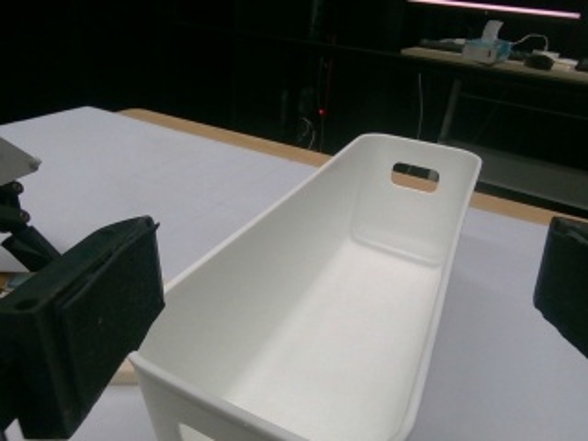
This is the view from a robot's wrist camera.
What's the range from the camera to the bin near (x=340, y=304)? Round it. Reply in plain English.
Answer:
11 in from the camera.
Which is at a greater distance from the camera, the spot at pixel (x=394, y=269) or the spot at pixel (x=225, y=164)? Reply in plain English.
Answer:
I think the spot at pixel (x=225, y=164).
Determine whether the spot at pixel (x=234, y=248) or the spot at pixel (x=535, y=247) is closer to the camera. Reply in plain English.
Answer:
The closer one is the spot at pixel (x=234, y=248).
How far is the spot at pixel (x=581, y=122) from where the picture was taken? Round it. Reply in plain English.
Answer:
I'd say 57 in.
